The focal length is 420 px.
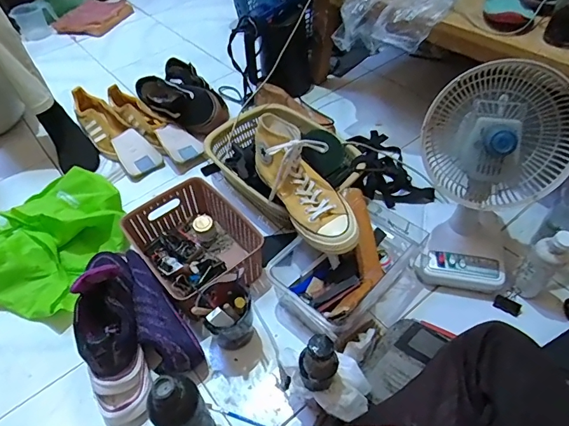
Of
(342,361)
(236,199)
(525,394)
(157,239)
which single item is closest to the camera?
(525,394)

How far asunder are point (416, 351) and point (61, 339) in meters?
0.61

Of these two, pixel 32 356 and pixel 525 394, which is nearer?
pixel 525 394

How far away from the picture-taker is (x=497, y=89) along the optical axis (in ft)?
2.12

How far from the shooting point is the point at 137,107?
1.08 metres

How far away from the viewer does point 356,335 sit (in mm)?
667

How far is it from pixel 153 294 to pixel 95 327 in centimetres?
10.6

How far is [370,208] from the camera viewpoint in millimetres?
801

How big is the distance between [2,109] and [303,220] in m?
0.86

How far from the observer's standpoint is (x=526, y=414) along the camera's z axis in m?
0.48

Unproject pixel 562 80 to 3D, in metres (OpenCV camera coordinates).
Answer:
(0.389, -0.185, 0.589)

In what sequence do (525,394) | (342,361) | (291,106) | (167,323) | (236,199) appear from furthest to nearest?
1. (291,106)
2. (236,199)
3. (167,323)
4. (342,361)
5. (525,394)

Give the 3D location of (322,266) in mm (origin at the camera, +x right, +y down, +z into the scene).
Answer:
(70, 99, 774)

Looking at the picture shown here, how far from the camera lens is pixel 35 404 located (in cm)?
67.1

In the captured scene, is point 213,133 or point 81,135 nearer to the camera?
point 213,133

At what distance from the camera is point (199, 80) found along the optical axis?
3.806 ft

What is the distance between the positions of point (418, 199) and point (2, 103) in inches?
40.41

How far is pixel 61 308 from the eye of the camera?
737mm

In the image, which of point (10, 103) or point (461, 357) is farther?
point (10, 103)

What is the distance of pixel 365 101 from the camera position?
3.747ft

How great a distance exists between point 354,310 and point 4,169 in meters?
0.98

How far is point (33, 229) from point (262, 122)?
515 millimetres

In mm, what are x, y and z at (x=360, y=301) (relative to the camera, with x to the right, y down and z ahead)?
(118, 136, 647)
